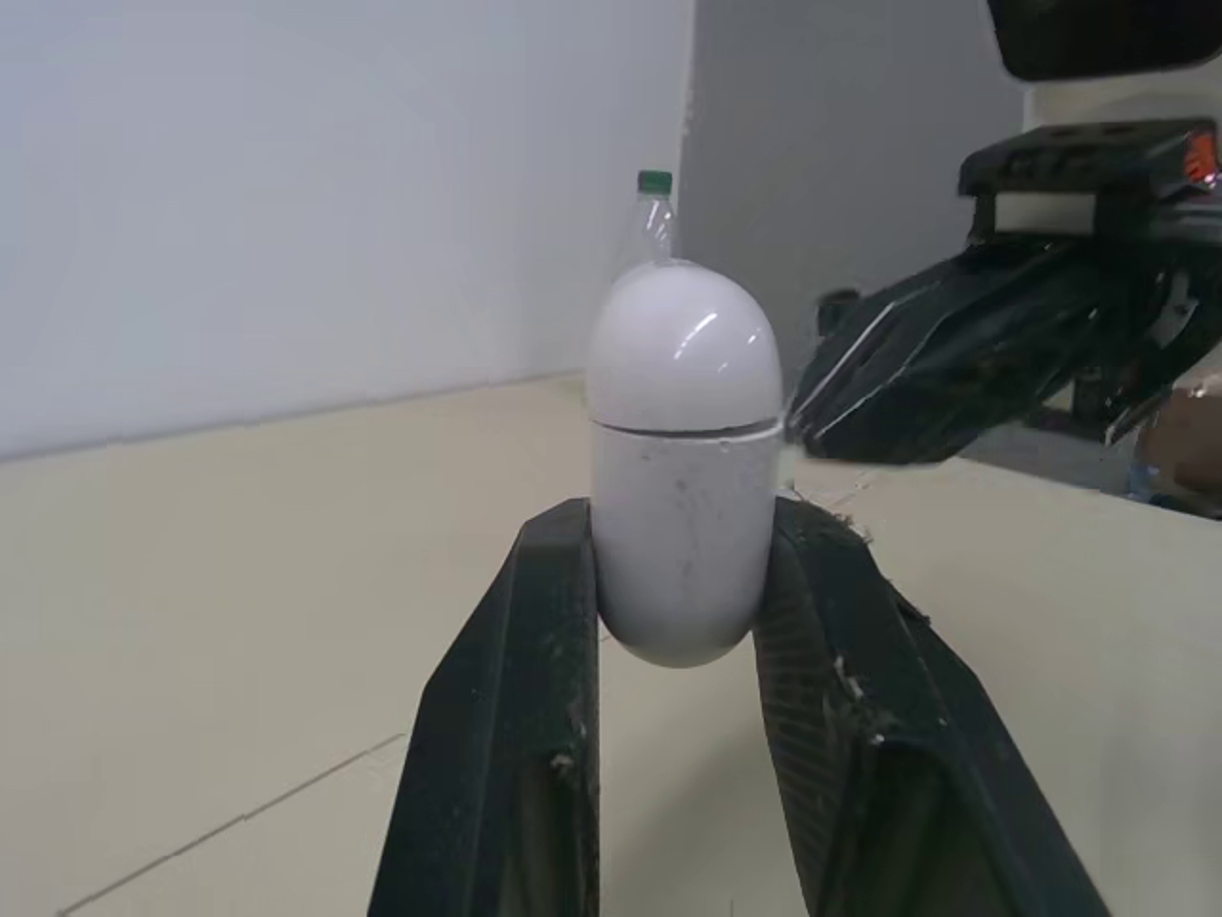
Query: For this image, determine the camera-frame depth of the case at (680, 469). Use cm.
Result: 7.6 centimetres.
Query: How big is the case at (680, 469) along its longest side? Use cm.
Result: 4.5 centimetres.
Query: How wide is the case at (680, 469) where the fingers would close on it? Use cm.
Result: 2.0 centimetres.
